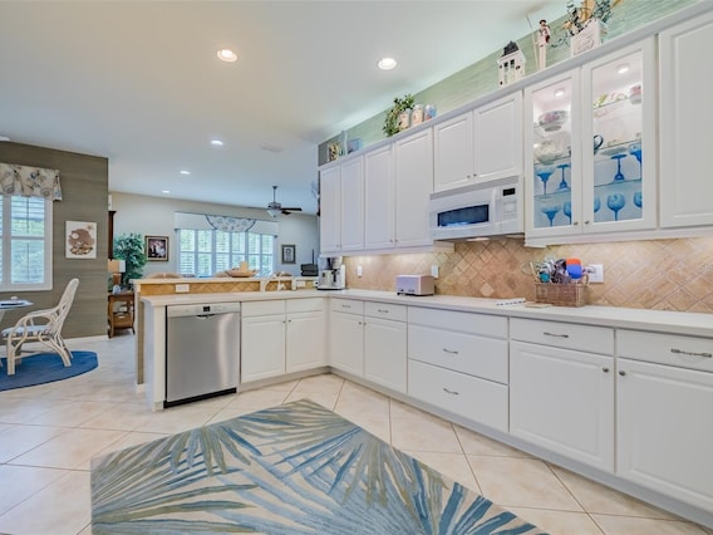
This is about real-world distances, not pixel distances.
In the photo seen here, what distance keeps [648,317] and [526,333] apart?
1.94 feet

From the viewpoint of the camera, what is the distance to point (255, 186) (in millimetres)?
7913

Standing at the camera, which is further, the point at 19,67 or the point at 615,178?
the point at 19,67

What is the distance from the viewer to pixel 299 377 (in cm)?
379

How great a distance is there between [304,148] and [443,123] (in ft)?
9.59

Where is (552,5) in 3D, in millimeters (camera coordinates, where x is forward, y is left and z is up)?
(2566, -1381, 1847)

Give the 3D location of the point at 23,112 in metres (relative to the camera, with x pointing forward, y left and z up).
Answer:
(4.03, 3.93, 1.83)

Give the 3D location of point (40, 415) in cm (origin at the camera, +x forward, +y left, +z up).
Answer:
(283, 261, -122)

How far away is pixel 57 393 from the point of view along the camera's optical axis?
333 centimetres

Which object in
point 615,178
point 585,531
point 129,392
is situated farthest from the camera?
point 129,392

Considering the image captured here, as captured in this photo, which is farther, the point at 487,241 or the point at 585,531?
the point at 487,241

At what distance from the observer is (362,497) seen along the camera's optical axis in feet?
6.09

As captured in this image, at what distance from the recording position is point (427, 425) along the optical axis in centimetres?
274

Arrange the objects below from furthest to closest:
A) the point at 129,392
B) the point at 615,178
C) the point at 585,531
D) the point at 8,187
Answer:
the point at 8,187 → the point at 129,392 → the point at 615,178 → the point at 585,531

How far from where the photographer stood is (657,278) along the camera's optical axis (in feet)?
7.22

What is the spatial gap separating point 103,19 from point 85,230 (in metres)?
4.17

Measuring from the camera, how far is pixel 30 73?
3.23 meters

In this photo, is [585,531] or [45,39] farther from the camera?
[45,39]

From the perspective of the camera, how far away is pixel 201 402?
3136 mm

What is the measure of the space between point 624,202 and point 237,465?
2.78 metres

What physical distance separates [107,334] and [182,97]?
4.39 meters

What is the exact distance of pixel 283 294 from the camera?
3.65 meters

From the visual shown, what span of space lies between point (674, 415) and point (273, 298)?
2.97 meters
